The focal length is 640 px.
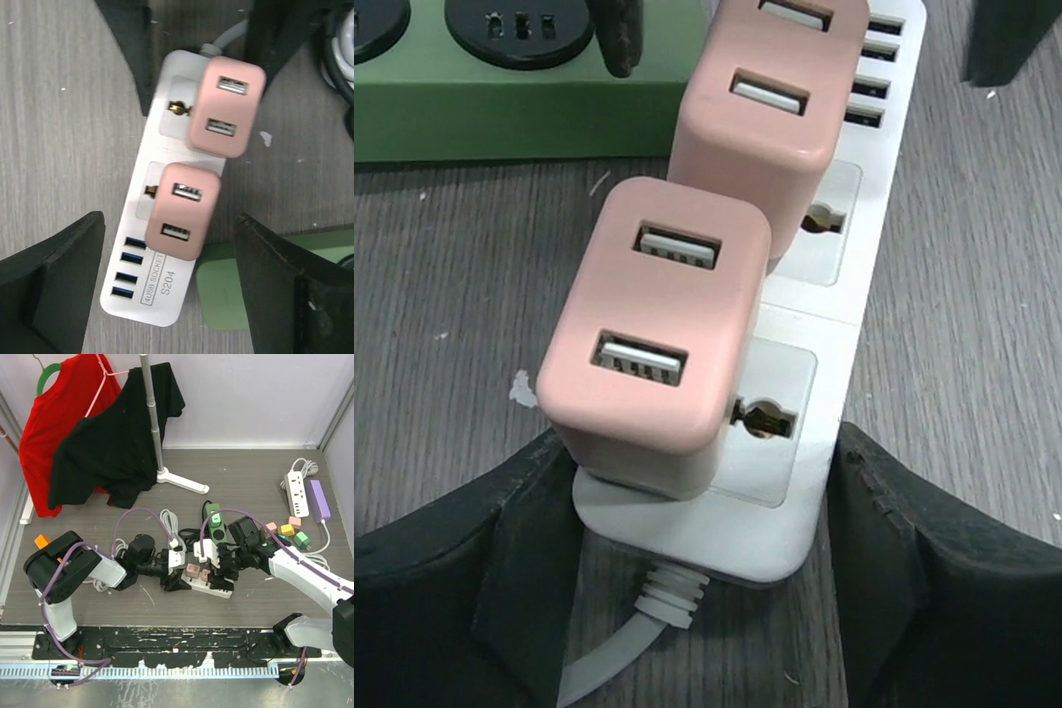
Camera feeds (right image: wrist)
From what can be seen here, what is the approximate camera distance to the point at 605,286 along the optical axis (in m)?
0.087

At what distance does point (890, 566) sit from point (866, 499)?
1.5 centimetres

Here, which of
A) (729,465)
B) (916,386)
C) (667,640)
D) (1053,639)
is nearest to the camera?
(1053,639)

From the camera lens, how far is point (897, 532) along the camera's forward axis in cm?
8.5

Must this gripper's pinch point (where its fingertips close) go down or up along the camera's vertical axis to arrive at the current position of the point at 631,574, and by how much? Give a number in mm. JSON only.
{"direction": "down", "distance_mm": 32}

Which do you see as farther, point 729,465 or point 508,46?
point 508,46

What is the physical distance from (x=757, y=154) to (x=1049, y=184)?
0.132 m

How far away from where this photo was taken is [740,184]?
0.104 metres

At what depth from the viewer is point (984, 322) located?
17.2 cm

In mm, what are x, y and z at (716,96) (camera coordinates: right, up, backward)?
(1, 40, -98)

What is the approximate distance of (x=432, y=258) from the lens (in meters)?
0.176

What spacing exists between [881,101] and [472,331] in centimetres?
11.7

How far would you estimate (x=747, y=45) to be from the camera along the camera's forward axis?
10.2 cm

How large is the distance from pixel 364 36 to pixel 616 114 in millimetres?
61

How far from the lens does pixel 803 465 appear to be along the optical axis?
120mm

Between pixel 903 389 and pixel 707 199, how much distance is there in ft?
0.306

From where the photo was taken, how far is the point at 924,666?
0.075 metres

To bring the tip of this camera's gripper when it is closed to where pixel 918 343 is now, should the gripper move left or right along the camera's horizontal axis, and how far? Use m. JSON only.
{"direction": "right", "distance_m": 0.057}

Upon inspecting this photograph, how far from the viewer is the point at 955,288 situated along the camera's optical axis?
176 millimetres

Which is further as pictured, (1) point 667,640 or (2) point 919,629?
(1) point 667,640

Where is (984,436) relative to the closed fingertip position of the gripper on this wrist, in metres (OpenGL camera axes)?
(0.071, -0.002, -0.012)

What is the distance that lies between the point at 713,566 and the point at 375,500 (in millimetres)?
90

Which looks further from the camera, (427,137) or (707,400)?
(427,137)

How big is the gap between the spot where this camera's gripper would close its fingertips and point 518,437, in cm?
4.7

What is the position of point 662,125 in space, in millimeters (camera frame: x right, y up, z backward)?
(-12, 62, -175)

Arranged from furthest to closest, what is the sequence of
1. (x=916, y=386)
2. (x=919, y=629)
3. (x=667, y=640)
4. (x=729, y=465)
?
1. (x=916, y=386)
2. (x=667, y=640)
3. (x=729, y=465)
4. (x=919, y=629)

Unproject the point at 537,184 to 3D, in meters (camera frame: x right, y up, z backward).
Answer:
(-0.049, 0.049, -0.185)
